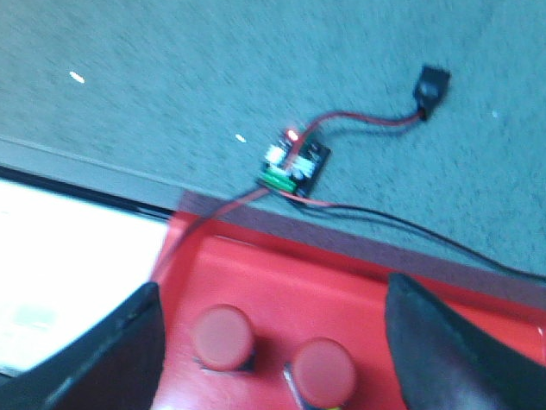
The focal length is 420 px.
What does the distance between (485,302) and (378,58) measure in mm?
204

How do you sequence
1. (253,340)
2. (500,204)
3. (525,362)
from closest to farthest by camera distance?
(525,362), (253,340), (500,204)

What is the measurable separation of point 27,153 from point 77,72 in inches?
2.69

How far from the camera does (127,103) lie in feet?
0.980

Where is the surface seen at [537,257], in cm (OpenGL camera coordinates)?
(16.6, -3.3, -27.0)

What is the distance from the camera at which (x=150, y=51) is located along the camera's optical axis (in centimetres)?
32.1

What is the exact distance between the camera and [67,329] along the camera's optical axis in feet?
1.061

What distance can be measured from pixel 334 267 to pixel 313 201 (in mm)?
101

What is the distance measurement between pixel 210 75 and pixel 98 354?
0.873 feet

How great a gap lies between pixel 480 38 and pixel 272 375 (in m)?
0.316

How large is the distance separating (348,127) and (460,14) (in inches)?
6.42

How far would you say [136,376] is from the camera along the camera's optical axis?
9.5 centimetres

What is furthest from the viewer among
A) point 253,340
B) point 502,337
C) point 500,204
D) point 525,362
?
point 502,337

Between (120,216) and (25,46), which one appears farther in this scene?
(120,216)

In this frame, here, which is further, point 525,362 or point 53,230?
point 53,230

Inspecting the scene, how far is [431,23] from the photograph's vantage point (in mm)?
356

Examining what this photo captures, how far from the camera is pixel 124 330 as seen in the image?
89 millimetres

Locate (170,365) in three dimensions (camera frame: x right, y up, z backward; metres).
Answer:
(-0.075, -0.117, -0.314)

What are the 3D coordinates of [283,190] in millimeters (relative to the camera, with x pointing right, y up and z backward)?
(7, 9, -267)

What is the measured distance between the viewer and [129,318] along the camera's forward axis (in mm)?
93

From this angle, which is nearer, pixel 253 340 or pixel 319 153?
pixel 253 340

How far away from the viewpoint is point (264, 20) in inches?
13.53

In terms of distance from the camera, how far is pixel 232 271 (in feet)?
1.136
